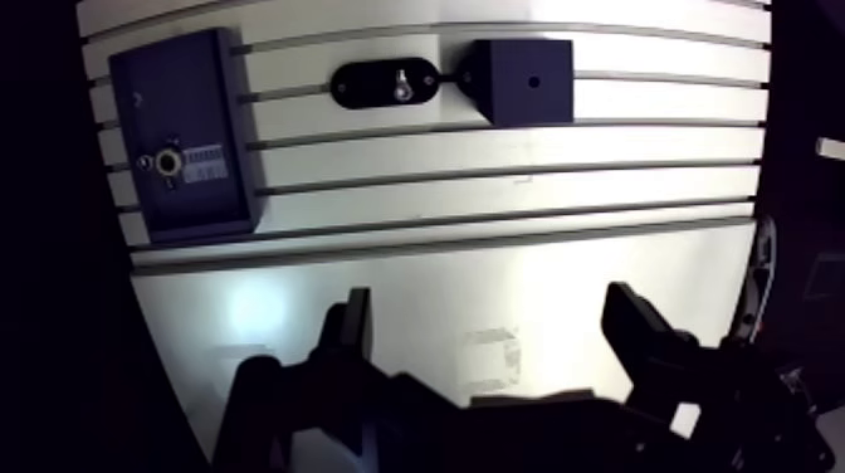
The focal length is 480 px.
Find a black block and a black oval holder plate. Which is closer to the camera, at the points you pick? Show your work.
Black block: at (514, 71), depth ~ 38.0 cm
Black oval holder plate: at (365, 81), depth ~ 43.6 cm
Comparison: 38.0 < 43.6
Answer: black block
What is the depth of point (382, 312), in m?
0.54
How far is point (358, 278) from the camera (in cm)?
52.3
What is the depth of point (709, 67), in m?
0.44
